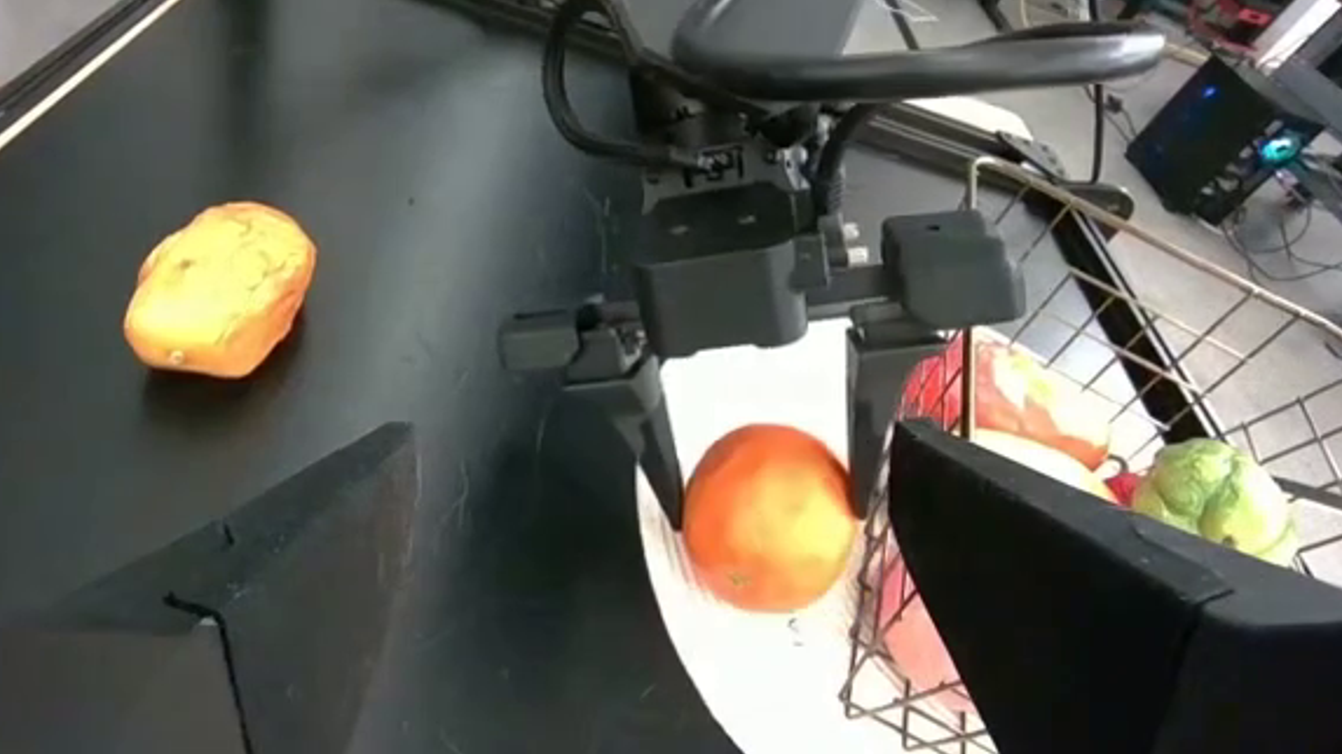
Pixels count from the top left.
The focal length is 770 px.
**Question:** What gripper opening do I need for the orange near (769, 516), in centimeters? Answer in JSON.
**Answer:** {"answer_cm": 6.5}

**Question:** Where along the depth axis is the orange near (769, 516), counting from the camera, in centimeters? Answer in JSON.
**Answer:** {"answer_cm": 28.0}

